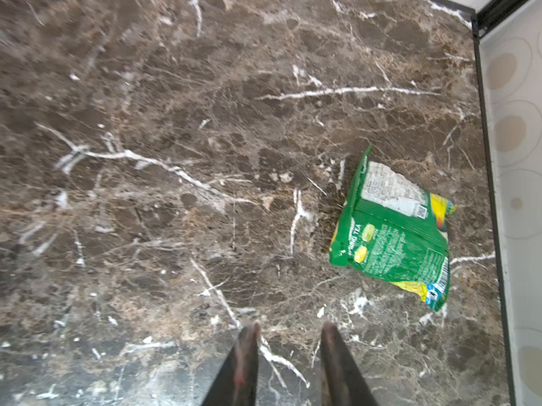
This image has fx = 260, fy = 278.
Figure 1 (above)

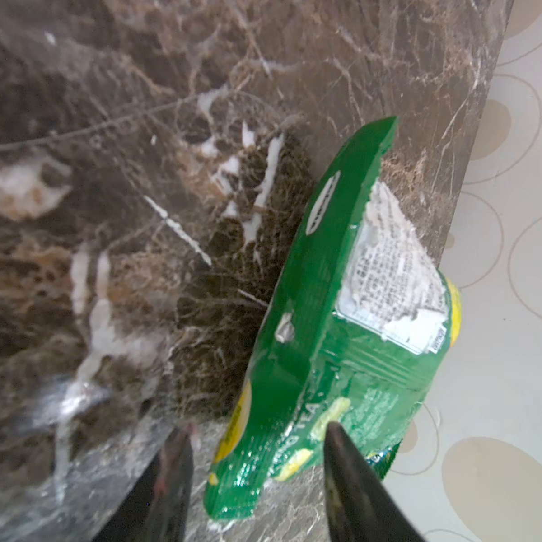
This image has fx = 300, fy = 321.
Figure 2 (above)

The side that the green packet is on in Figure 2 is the right.
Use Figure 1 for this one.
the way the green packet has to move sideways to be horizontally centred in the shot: left.
